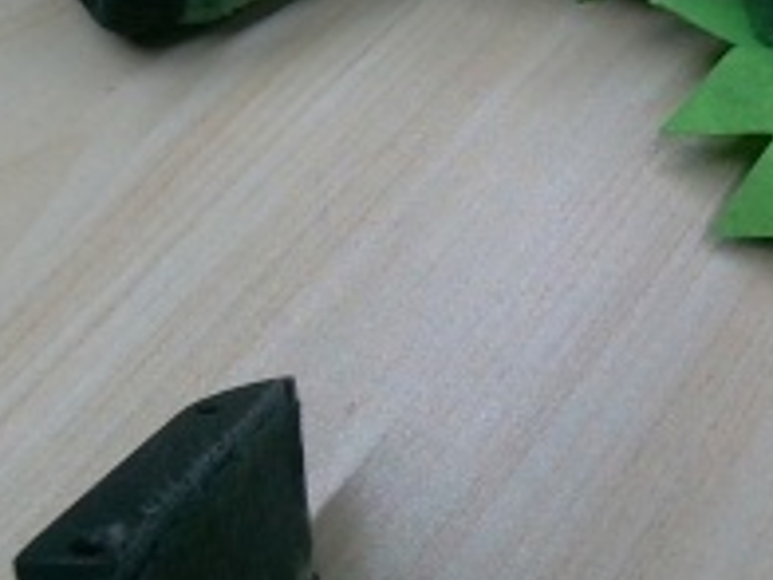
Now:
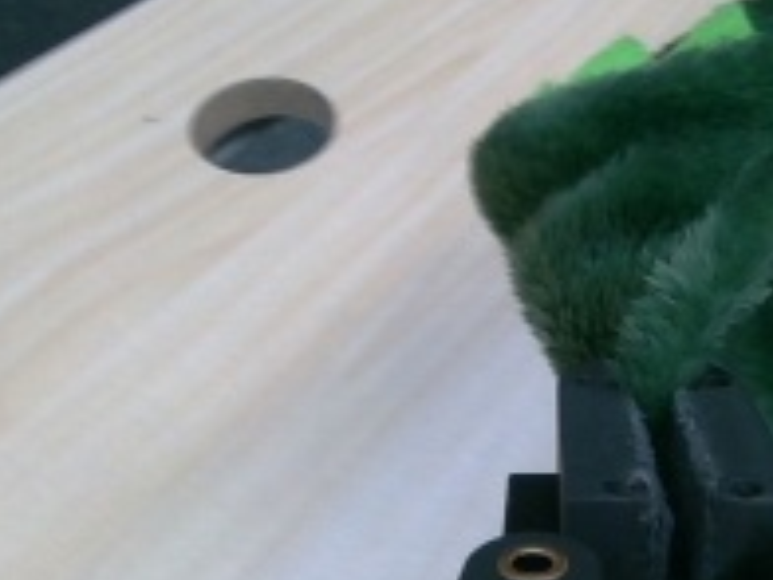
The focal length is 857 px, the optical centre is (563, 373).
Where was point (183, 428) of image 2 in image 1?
out of view
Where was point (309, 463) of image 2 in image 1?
out of view
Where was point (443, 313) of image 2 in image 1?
out of view
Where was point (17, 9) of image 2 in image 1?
out of view
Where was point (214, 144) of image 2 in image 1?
out of view
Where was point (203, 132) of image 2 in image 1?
out of view
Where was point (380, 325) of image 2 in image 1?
out of view
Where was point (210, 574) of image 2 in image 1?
out of view
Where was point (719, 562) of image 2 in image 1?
on the gripper
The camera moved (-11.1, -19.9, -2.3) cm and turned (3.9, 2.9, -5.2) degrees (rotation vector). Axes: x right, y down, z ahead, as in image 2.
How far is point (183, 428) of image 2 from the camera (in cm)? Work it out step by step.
Same point in image 1: out of view, so can't triangulate
Estimated depth ≈ 23.4 cm
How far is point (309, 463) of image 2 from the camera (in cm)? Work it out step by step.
Same point in image 1: out of view, so can't triangulate
Estimated depth ≈ 23.2 cm
